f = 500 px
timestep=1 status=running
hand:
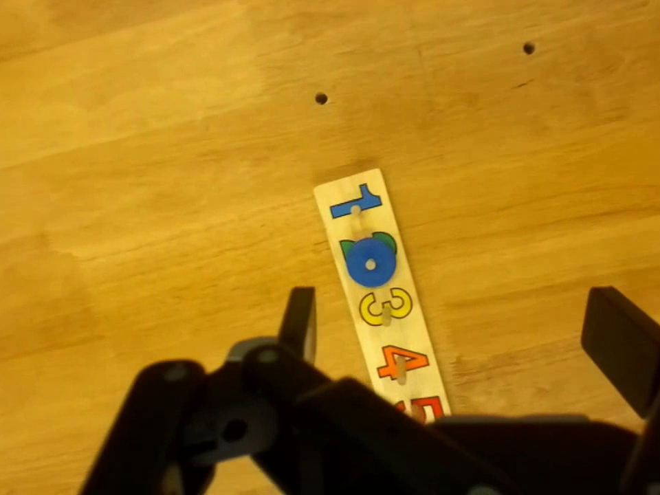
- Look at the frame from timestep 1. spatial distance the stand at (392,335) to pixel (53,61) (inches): 13.3
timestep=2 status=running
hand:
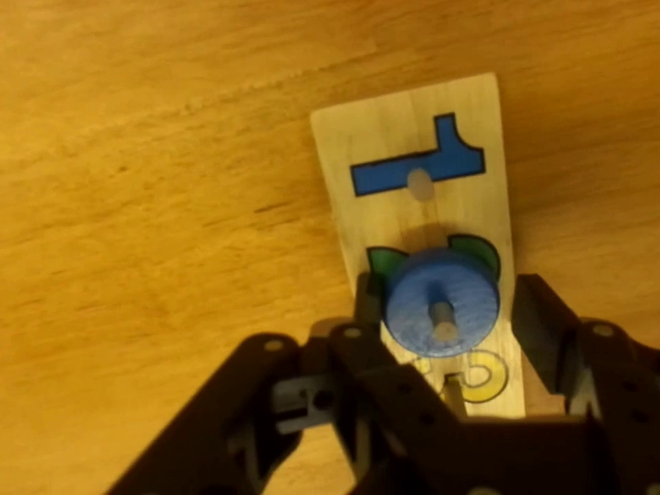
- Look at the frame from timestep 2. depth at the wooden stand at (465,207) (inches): 6.1
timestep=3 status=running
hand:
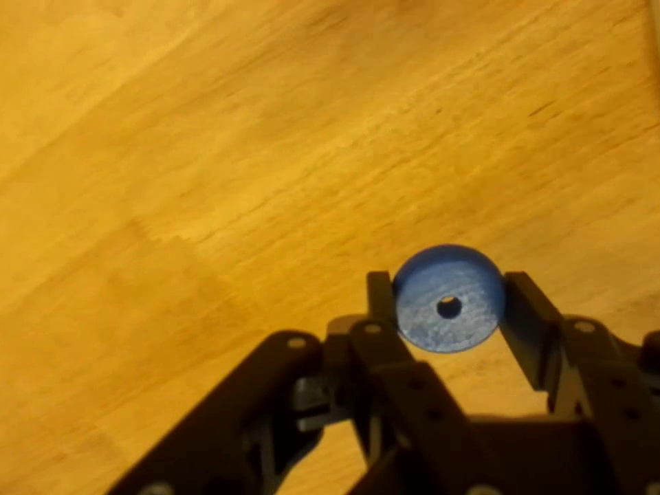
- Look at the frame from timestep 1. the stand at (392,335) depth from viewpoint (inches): 15.5
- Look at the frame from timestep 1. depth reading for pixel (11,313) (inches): 17.2
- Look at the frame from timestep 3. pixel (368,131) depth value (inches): 9.7
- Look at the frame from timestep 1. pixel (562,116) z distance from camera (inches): 14.2
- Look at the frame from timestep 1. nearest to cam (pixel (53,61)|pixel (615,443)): pixel (615,443)
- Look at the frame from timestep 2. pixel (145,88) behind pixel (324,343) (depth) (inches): 0.9
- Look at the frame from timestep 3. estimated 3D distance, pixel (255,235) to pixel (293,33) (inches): 4.1
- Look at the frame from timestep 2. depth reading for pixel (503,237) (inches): 6.3
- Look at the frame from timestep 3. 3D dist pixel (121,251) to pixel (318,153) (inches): 5.1
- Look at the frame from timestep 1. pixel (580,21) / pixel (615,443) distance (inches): 14.0
